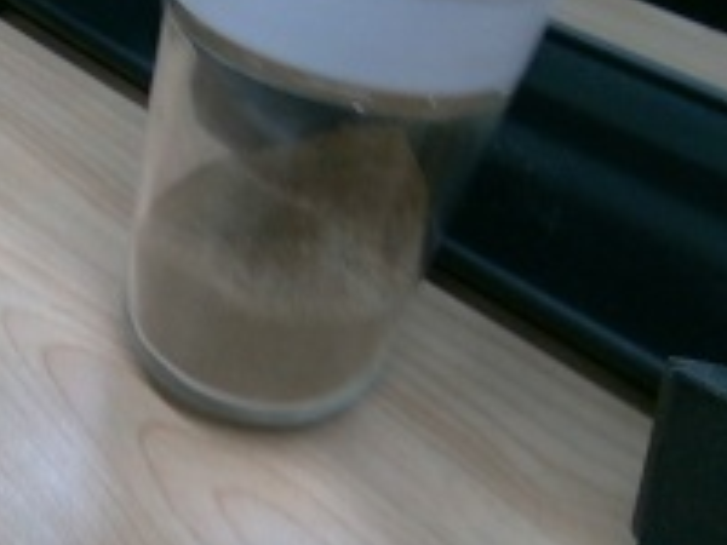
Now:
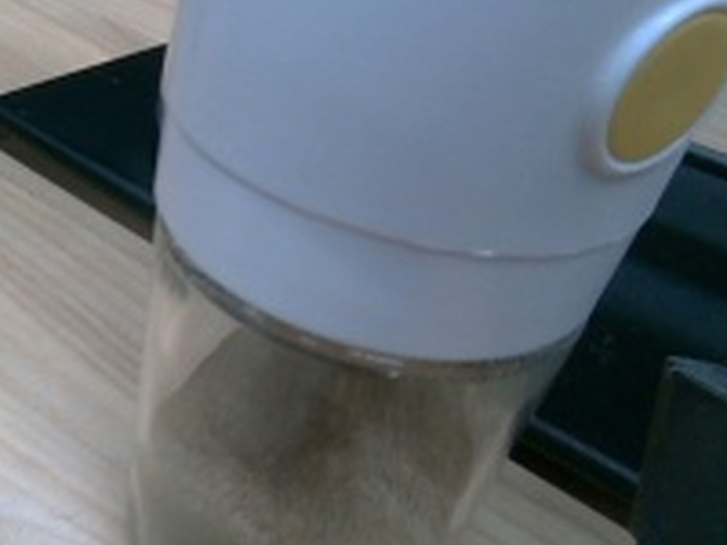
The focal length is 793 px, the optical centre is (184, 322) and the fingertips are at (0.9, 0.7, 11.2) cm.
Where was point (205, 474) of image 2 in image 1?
[193, 246]
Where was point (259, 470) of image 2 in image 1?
[239, 246]
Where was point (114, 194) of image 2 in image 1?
[116, 67]
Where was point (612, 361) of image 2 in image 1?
[558, 230]
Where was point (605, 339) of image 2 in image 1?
[554, 210]
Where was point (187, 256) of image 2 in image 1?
[191, 15]
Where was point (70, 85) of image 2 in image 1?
out of view
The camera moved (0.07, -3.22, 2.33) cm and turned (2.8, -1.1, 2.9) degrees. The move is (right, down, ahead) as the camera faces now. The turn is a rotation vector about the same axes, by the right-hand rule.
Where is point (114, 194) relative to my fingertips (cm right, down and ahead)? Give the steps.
Match in image 1: (116, 67)
Lens distortion: small
With the camera's turn undone = (116, 67) rotated by (-2.8, 1.1, -2.9) degrees = (121, 113)
Disparity in y = 113 - 194 = -81 px
Pixels from centre = 113 - 322 = -209 px
Depth = (focal length · move down - pixels from centre · move ahead) / disparity = (793 · (-3.22) - (-209) · 2.33) / (-81) = (-2553.46 - (-486.97)) / (-81) = -2066.49 / (-81) = 25.5 cm
Right of the camera = (x - centre x) · depth / focal length = (114 - 184) · 25.5 / 793 = -2.3 cm
Down from the camera = (y - centre y) · depth / focal length = (194 - 322) · 25.5 / 793 = -4.1 cm
Offset = (right, down, depth) - fingertips = (-2.3, -4.1, 25.5) - (0.9, 0.7, 11.2) = (-3.2, -4.8, 14.3) cm
Between the fingers? no
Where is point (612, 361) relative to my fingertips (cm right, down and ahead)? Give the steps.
Match in image 1: (558, 230)
Lens distortion: small
With the camera's turn undone = (558, 230) rotated by (-2.8, 1.1, -2.9) degrees = (571, 249)
Disparity in y = 249 - 361 = -112 px
Pixels from centre = 249 - 322 = -73 px
Depth = (focal length · move down - pixels from centre · move ahead) / disparity = (793 · (-3.22) - (-73) · 2.33) / (-112) = (-2553.46 - (-170.09)) / (-112) = -2383.37 / (-112) = 21.3 cm
Right of the camera = (x - centre x) · depth / focal length = (612 - 184) · 21.3 / 793 = 11.5 cm
Down from the camera = (y - centre y) · depth / focal length = (361 - 322) · 21.3 / 793 = 1.0 cm
Offset = (right, down, depth) - fingertips = (11.5, 1.0, 21.3) - (0.9, 0.7, 11.2) = (10.6, 0.3, 10.1) cm
Between the fingers? no
